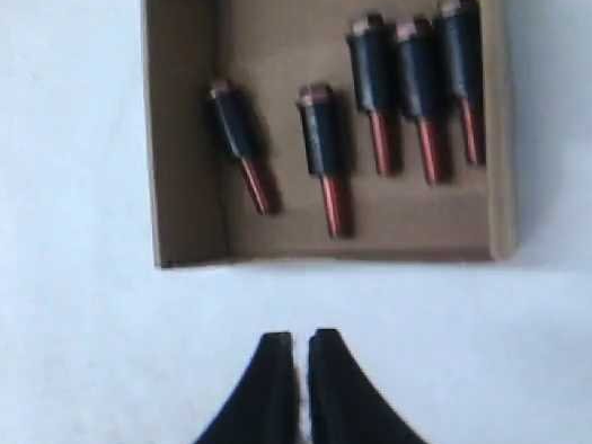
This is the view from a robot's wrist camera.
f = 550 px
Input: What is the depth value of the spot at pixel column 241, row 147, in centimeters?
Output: 26.6 cm
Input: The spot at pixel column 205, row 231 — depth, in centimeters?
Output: 27.3 cm
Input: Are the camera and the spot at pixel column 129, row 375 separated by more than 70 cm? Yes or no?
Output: no
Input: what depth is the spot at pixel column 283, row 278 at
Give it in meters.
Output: 0.268 m
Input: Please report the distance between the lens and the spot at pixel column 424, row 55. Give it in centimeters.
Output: 22.5 cm
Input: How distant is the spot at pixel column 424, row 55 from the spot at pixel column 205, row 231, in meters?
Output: 0.130 m
